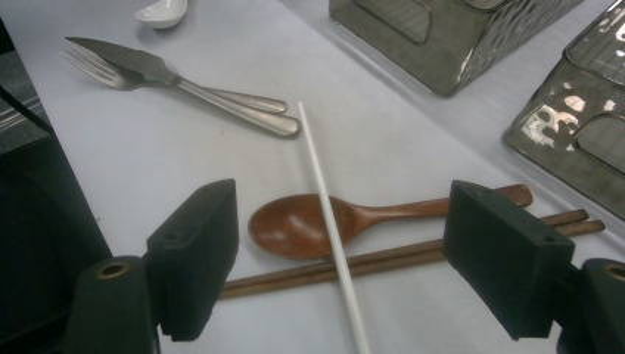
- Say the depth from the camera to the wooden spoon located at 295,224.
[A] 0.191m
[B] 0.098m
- A
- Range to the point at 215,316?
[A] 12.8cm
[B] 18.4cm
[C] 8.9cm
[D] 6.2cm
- B
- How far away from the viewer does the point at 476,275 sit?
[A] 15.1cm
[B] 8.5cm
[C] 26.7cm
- B
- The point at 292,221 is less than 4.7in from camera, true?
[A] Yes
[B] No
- B
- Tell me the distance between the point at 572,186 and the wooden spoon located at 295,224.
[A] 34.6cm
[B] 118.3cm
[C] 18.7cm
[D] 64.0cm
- C
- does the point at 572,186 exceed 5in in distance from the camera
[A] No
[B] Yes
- B
